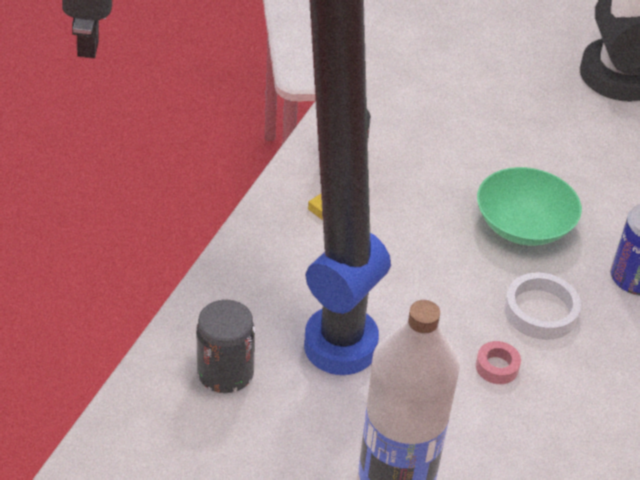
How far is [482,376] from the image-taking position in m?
1.528

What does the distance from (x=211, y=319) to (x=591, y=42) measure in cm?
89.0

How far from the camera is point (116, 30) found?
10.913 feet

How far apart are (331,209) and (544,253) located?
1.460 feet

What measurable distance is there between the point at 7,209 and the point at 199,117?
0.546m

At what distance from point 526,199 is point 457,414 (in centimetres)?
39.7

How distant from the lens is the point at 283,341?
1555 mm

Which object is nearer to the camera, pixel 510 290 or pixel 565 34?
pixel 510 290

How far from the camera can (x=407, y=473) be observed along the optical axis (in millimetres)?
1304

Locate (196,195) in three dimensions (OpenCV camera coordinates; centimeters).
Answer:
(-28.9, -10.4, 288.8)

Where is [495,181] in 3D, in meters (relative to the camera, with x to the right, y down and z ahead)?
(0.247, -0.082, 1.737)

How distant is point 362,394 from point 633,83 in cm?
73.8

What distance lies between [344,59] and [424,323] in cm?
27.5

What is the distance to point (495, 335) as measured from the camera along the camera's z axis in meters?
1.581

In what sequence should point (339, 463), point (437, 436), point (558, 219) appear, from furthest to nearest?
point (558, 219) > point (339, 463) > point (437, 436)

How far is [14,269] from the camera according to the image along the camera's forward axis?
2692 millimetres

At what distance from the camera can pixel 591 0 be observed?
2.132m

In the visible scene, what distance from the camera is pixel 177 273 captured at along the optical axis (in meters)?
2.710

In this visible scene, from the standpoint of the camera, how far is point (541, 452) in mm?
1456

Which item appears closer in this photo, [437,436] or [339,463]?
[437,436]

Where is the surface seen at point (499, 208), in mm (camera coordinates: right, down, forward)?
(253, -44, 1739)

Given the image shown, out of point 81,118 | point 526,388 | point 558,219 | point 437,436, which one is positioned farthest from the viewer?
point 81,118

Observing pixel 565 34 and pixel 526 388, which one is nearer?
pixel 526 388
